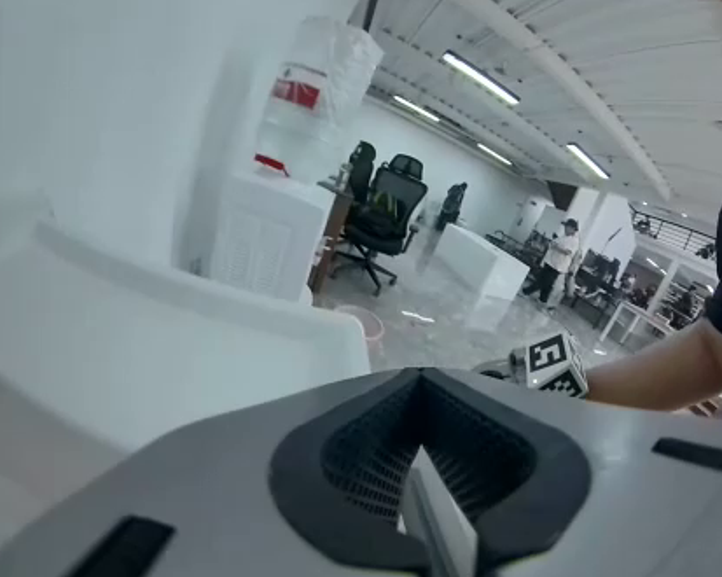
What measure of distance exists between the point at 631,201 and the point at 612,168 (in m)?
0.928

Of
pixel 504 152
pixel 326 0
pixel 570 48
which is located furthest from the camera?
pixel 504 152

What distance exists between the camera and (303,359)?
1.043ft

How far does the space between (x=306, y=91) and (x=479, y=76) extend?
3.267m

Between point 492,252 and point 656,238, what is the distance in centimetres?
386.6

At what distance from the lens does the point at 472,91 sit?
3538mm

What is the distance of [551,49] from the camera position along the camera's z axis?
1584 millimetres

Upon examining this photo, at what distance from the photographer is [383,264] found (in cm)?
298.4

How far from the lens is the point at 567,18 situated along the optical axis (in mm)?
1082

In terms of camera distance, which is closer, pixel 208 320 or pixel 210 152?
pixel 208 320

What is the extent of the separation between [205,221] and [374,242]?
1451 millimetres

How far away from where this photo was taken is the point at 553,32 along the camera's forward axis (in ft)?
4.409

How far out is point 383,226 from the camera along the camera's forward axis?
89.73 inches

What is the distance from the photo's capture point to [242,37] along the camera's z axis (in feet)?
1.914

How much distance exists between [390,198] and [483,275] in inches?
74.19

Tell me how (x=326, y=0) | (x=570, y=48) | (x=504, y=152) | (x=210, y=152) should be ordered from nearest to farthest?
(x=210, y=152)
(x=326, y=0)
(x=570, y=48)
(x=504, y=152)

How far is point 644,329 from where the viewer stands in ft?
10.786

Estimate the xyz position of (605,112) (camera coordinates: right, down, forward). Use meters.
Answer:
(2.945, -2.100, 1.921)

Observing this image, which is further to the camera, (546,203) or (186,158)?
(546,203)

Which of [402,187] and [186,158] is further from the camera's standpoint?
[402,187]

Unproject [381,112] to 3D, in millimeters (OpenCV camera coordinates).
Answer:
(306, -3585, 4719)

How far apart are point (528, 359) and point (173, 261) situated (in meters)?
0.989

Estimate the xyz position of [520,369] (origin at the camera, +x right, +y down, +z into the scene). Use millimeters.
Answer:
(207, 117, 316)
